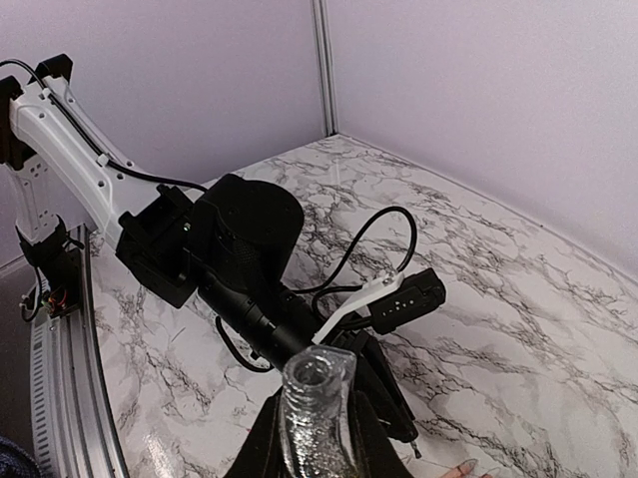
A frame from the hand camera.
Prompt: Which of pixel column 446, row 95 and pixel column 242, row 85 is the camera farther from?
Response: Pixel column 242, row 85 is further away.

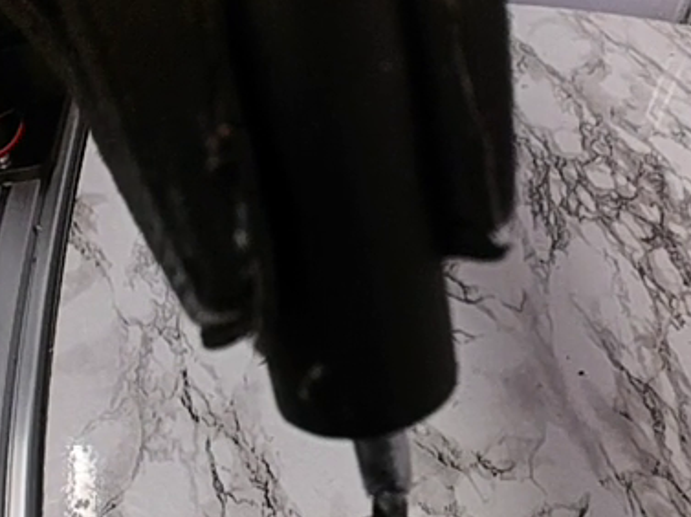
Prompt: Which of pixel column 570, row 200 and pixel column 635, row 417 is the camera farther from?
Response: Pixel column 570, row 200 is further away.

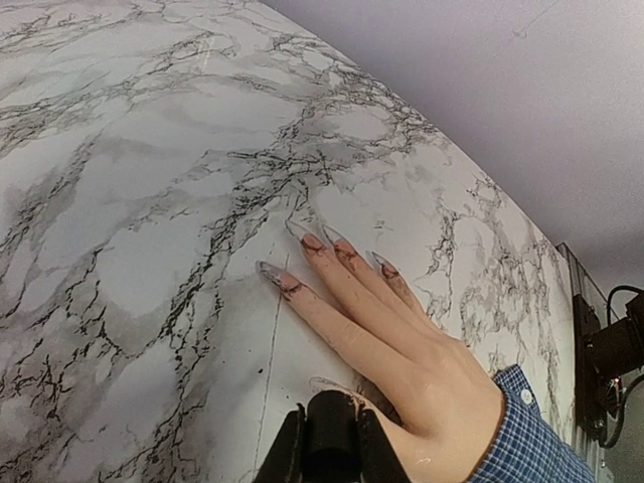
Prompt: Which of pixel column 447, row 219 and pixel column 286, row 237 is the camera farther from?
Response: Pixel column 447, row 219 is further away.

